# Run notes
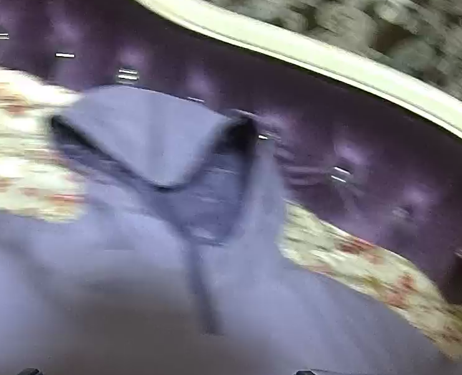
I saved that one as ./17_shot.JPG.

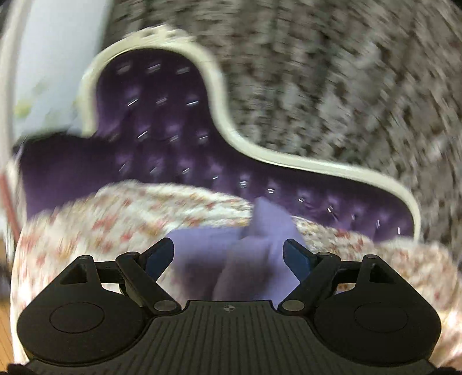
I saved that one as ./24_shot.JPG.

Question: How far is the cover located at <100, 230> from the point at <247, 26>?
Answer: 26.6 inches

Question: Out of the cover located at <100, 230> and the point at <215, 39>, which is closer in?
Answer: the cover located at <100, 230>

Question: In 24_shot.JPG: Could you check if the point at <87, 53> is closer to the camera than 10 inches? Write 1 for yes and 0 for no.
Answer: 0

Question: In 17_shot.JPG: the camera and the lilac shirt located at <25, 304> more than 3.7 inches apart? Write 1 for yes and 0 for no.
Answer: 1

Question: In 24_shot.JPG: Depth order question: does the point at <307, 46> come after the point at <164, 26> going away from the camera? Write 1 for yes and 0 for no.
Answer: 0

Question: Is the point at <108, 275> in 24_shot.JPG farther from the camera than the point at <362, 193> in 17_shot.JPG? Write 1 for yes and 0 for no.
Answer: 0

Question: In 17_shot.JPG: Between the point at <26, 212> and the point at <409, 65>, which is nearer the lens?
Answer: the point at <26, 212>

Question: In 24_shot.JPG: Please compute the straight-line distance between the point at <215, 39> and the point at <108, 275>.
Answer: 28.8 inches

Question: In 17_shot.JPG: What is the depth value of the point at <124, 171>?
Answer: 15.1 inches

